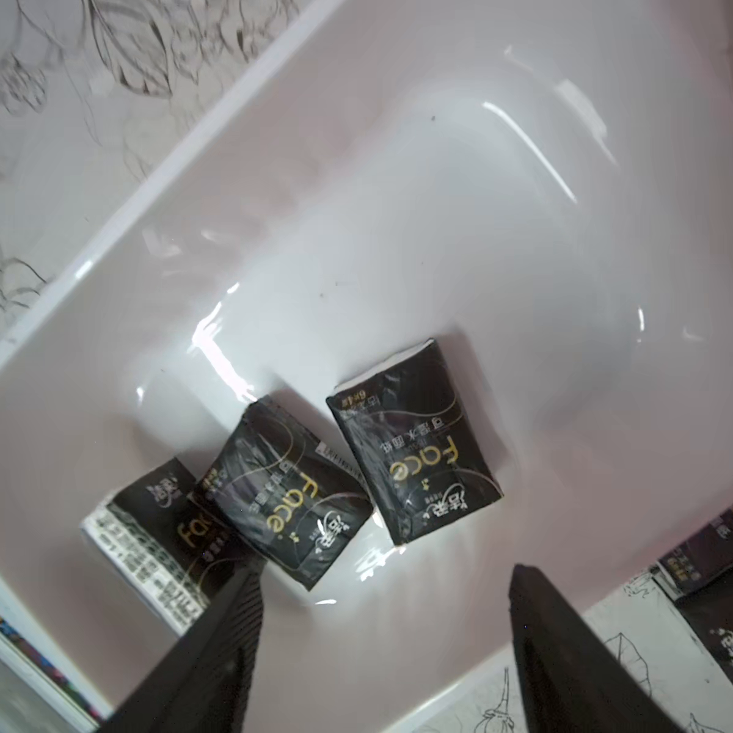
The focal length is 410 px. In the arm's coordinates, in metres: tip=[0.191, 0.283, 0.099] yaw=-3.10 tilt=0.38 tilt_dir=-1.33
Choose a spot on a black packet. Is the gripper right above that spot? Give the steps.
Black packet: at (398, 410)
Going straight down, the gripper lands at: (402, 484)
Offset right in the image ≈ -0.002 m
Offset up in the image ≈ 0.026 m
Image right, in the arm's axes = (cos(yaw), sin(yaw)) = (cos(-3.10), sin(-3.10)) = (-0.999, -0.042)
Image up, in the arm's axes = (-sin(yaw), cos(yaw)) = (0.042, -0.999)
Move = offset right × image right + offset up × image up = -0.002 × (-0.999, -0.042) + 0.026 × (0.042, -0.999) = (0.003, -0.026) m
Target = tip + move = (0.191, 0.283) + (0.003, -0.026) = (0.194, 0.257) m
Length of the move = √(0.003² + (-0.026)²) = 0.026 m
Lined up (within 0.02 m)? 0.026 ≥ 0.02, so no
